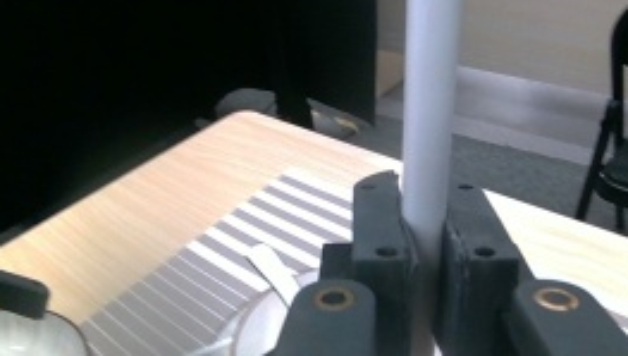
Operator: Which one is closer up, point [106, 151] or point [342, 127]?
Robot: Point [106, 151].
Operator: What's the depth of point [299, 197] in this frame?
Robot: 0.54 m.
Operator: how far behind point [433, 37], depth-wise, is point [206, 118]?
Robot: 1.76 m.
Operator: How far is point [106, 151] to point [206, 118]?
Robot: 0.36 m.
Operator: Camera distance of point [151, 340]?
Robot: 0.42 m.
